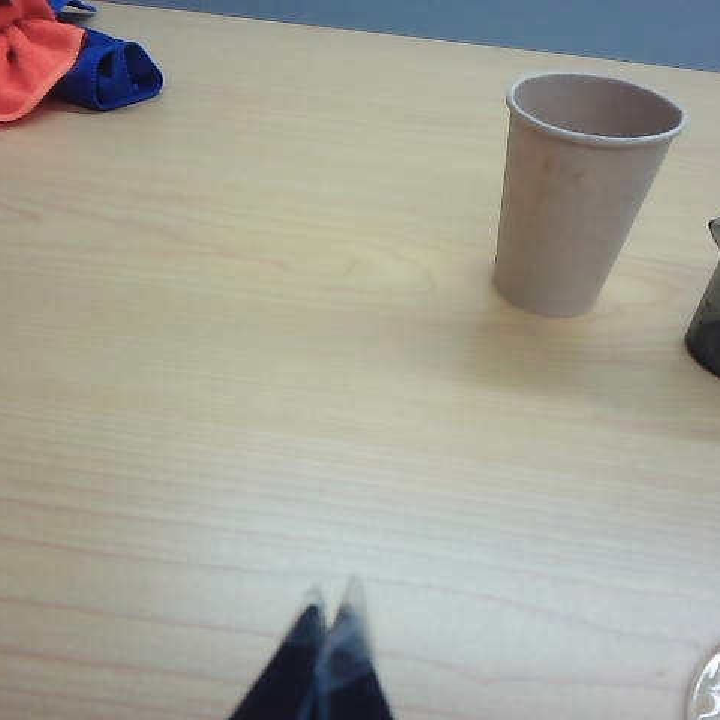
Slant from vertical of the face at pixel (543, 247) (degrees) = 7
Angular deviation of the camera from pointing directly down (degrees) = 48
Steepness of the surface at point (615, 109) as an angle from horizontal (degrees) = 69
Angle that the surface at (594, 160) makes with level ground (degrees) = 83
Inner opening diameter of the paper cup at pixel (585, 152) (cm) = 6.7
